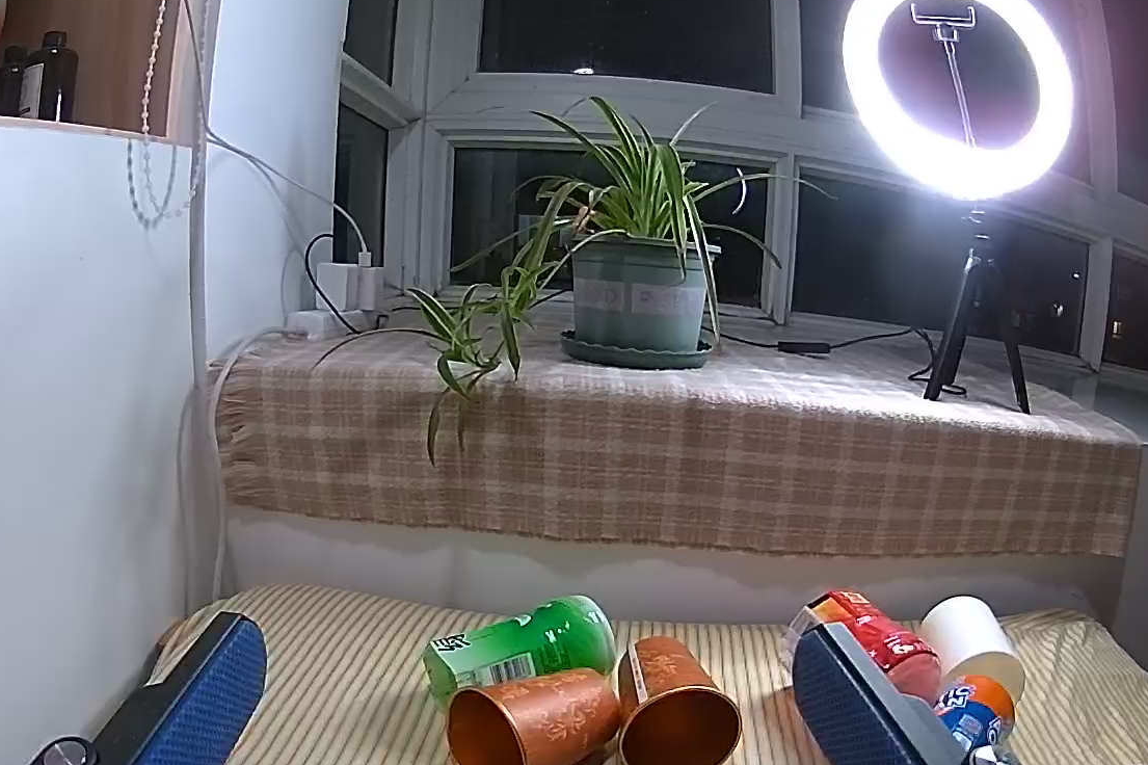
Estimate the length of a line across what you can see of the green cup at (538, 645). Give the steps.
Physical span ~ 12.5 cm
Edge pixels: (425, 670), (612, 630)
Span in pixels = sqrt((612 - 425)**2 + (670 - 630)**2) = 191 px
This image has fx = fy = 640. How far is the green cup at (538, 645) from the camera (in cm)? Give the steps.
Depth = focal length * physical span / span in pixels = 640 * 12.5 / 191 = 41.9 cm
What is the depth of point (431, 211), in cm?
116.9
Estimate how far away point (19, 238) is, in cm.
29.3
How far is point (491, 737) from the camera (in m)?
0.358
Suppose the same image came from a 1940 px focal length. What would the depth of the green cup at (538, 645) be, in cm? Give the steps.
Depth = focal length * physical span / span in pixels = 1940 * 12.5 / 191 = 127.0 cm
